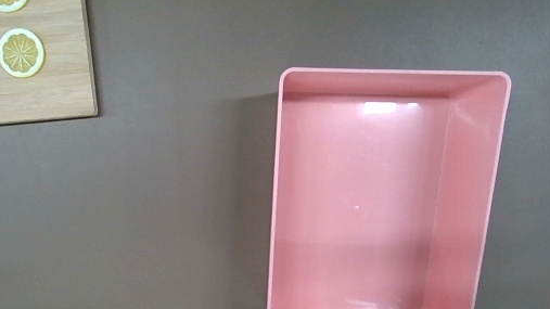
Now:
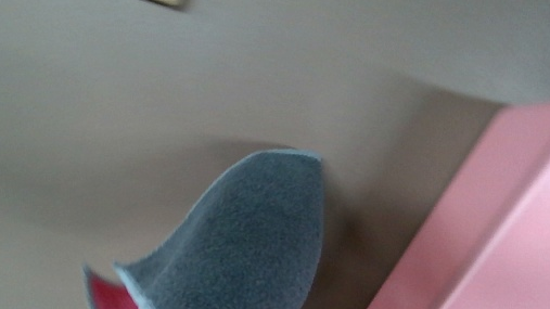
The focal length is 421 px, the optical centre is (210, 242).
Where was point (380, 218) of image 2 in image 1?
[249, 175]
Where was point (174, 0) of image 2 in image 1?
[94, 113]
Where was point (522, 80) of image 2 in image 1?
[279, 78]
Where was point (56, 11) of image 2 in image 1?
[38, 142]
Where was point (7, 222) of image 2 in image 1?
[48, 270]
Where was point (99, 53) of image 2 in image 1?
[66, 154]
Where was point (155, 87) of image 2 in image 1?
[102, 158]
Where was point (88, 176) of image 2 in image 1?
[84, 221]
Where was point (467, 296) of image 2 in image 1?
[320, 198]
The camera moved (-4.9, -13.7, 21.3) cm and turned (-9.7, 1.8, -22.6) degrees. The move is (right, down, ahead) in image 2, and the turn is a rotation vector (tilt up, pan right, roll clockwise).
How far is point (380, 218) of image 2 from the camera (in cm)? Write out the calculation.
In image 1: (249, 175)
Lens distortion: small
With the camera's turn undone = (249, 175) rotated by (9.7, -1.8, 22.6) degrees = (275, 120)
Disparity in x = 275 - 380 = -105 px
Pixels from centre = 275 - 210 = 65 px
Depth = (focal length * move right - pixels from centre * move ahead) / disparity = (421 * (-4.9) - 65 * 21.3) / (-105) = (-2062.9 - 1384.5) / (-105) = -3447.4 / (-105) = 32.8 cm
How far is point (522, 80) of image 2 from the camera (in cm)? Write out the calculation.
In image 1: (279, 78)
Lens distortion: small
With the camera's turn undone = (279, 78) rotated by (9.7, -1.8, 22.6) degrees = (347, 34)
Disparity in x = 347 - 522 = -175 px
Pixels from centre = 347 - 210 = 137 px
Depth = (focal length * move right - pixels from centre * move ahead) / disparity = (421 * (-4.9) - 137 * 21.3) / (-175) = (-2062.9 - 2918.1) / (-175) = -4981 / (-175) = 28.5 cm
